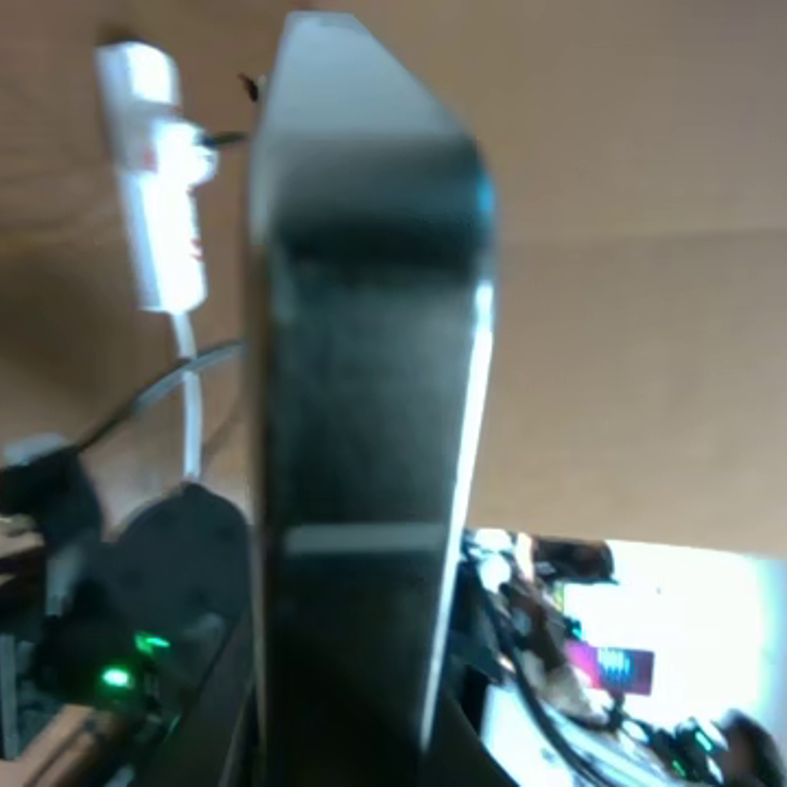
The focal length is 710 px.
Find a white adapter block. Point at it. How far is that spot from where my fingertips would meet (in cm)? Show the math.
Where the fingertips would meet: pixel (334, 646), depth ~ 9.5 cm
White adapter block: pixel (165, 162), depth ~ 53.9 cm
Forward = object depth - fingertip depth = 53.9 - 9.5 = 44.4 cm
Right of the fingertips ~ -13.3 cm
Down from the fingertips ~ -21.0 cm
Straight-line distance = sqrt(forward**2 + right**2 + down**2) = sqrt(44.4**2 + (-13.3)**2 + (-21.0)**2) = 50.9 cm
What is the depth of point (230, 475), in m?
0.73
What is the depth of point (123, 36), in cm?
55.6
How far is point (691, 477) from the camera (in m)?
0.88
